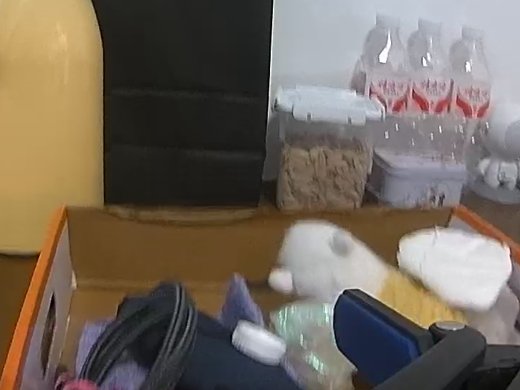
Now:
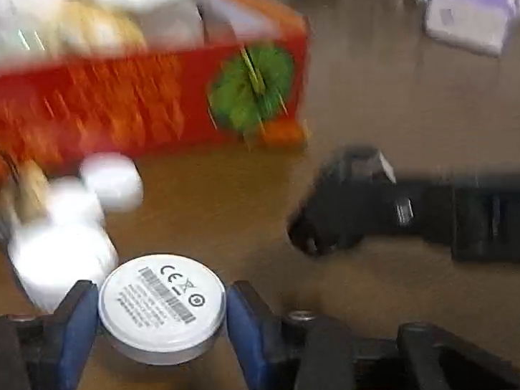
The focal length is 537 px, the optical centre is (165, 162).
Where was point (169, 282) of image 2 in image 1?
out of view
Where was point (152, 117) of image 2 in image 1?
out of view
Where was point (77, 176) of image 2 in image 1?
out of view
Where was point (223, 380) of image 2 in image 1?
out of view
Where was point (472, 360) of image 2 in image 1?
on the gripper
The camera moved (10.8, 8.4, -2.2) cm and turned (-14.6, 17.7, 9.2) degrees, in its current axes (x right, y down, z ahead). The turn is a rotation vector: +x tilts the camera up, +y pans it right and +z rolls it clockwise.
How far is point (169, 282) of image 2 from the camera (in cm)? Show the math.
In image 1: out of view, so can't triangulate
Depth by eye ≈ 15.3 cm
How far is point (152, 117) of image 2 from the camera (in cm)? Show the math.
In image 1: out of view, so can't triangulate
Depth by eye ≈ 28.8 cm
